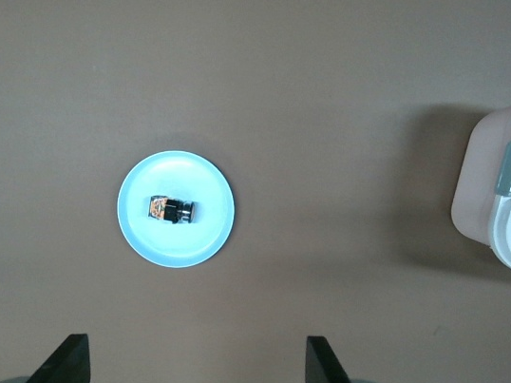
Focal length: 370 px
Follow the gripper's pointing line: does it get within 1.2 inches of the switch at pixel (172, 210)? Reply YES or NO.
NO
What's the range from the camera to the switch at pixel (172, 210)? Round it.
Somewhere near 22 inches.
